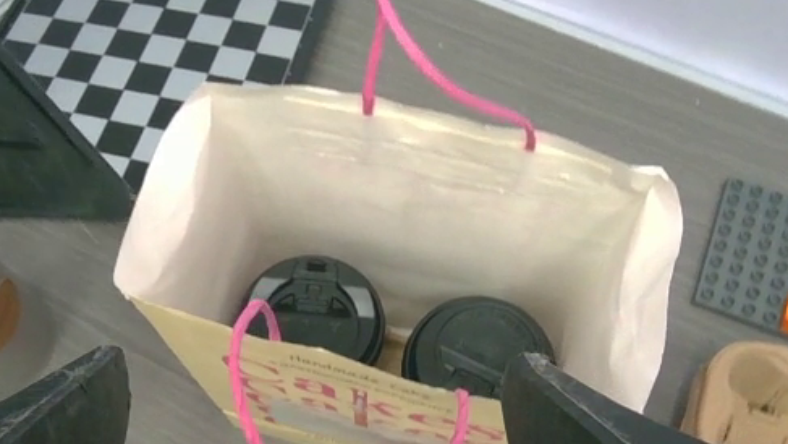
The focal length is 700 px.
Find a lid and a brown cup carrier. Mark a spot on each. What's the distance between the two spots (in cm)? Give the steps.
Lid: at (319, 295), depth ≈ 42.9 cm
Brown cup carrier: at (782, 409), depth ≈ 47.9 cm
Gap across the image ≈ 32.9 cm
Depth gap = 47.9 - 42.9 = 5.0 cm
Straight-line distance = sqrt(gap across the image^2 + depth gap^2) = sqrt(32.9^2 + 5.0^2) = 33.3 cm
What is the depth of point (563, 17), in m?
0.693
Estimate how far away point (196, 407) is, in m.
0.539
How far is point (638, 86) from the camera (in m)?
0.655
